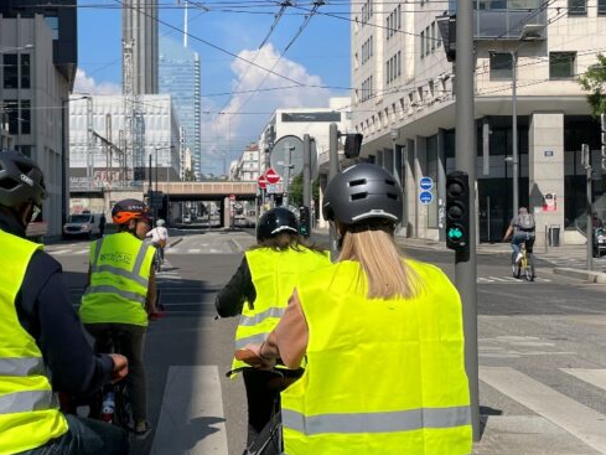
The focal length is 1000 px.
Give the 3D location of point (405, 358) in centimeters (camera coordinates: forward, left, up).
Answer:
(275, -27, -35)

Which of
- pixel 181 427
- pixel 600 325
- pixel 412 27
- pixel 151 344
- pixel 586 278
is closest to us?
pixel 181 427

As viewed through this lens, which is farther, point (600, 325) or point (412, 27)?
point (412, 27)

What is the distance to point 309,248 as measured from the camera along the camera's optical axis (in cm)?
544

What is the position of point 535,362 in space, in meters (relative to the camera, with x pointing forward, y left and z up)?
(11.47, -2.54, -1.49)

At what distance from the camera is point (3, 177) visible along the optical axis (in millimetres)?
2980

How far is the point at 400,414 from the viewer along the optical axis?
274cm

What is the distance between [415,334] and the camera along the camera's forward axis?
9.06 feet

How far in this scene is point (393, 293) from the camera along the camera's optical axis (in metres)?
2.76

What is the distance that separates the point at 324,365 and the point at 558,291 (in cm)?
2076

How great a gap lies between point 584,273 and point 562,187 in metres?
22.1

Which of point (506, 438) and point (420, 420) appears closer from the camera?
point (420, 420)

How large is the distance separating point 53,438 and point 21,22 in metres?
67.6

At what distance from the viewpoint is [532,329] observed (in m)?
15.1

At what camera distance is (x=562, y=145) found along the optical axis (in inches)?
1915

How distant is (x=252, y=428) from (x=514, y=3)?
138 ft

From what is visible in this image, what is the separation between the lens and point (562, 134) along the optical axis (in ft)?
159

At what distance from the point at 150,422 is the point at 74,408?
8.27ft

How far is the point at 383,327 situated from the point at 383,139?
63.2 m

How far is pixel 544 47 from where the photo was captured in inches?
1848

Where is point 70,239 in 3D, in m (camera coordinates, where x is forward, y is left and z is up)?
(64.26, 15.22, -0.83)

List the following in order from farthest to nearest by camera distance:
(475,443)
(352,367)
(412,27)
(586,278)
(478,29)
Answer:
(412,27)
(478,29)
(586,278)
(475,443)
(352,367)

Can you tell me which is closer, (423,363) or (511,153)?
(423,363)
